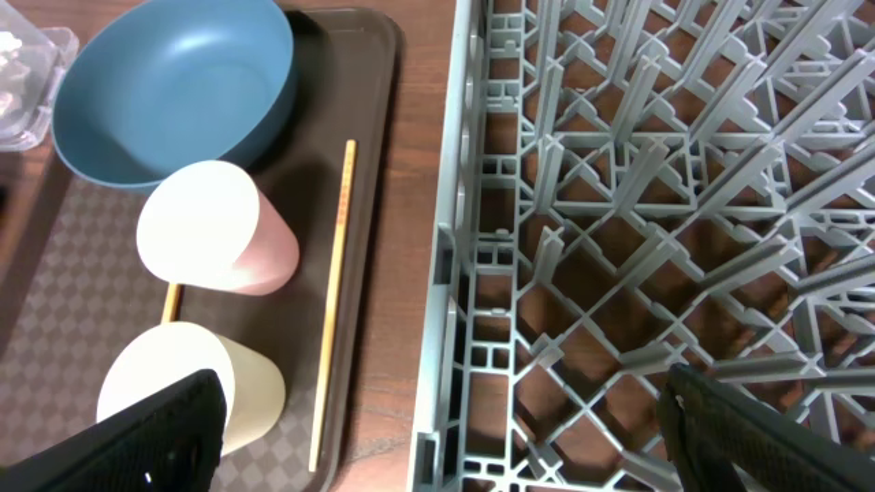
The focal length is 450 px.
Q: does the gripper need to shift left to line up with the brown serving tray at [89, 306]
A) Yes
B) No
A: A) Yes
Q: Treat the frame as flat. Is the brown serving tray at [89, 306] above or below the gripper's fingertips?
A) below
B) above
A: B) above
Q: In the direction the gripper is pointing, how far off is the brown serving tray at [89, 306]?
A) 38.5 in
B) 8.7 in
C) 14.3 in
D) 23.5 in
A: B) 8.7 in
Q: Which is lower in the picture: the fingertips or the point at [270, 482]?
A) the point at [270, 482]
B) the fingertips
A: A) the point at [270, 482]
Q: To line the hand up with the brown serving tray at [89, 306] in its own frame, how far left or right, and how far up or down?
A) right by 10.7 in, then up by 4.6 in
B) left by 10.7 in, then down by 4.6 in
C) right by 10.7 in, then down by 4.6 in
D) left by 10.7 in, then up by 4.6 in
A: B) left by 10.7 in, then down by 4.6 in
